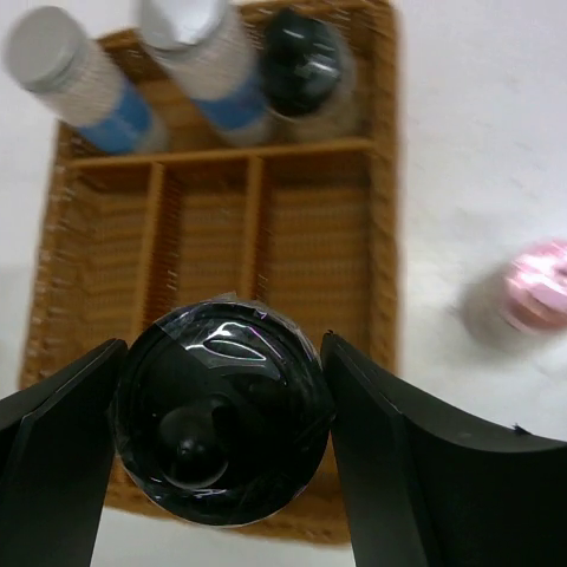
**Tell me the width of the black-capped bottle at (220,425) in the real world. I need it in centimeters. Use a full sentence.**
The width of the black-capped bottle at (220,425) is 5.8 centimeters.

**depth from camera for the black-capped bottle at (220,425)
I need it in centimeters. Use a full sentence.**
Along the camera's viewing axis, the black-capped bottle at (220,425) is 11.1 centimeters out.

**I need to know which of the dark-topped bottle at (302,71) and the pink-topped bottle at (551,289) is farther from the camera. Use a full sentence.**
Between the dark-topped bottle at (302,71) and the pink-topped bottle at (551,289), the object deeper in the scene is the dark-topped bottle.

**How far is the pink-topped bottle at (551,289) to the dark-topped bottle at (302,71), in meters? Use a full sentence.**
Taking depth into account, the pink-topped bottle at (551,289) and the dark-topped bottle at (302,71) are 0.187 meters apart.

